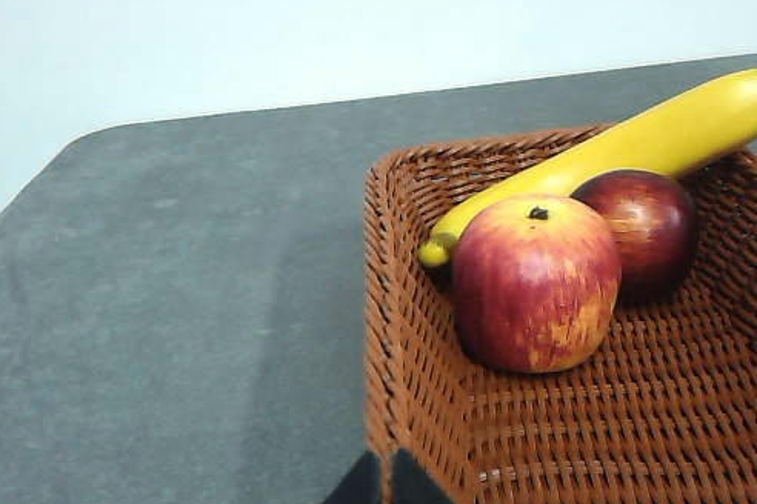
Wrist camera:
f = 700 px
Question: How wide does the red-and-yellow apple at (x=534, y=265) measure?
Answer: The red-and-yellow apple at (x=534, y=265) is roughly 6.7 centimeters across.

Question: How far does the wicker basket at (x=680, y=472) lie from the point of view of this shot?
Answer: Looking through the camera, the wicker basket at (x=680, y=472) is about 25.5 centimeters away.

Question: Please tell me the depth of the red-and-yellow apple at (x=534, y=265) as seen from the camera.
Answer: The range from the camera to the red-and-yellow apple at (x=534, y=265) is 26.6 centimeters.

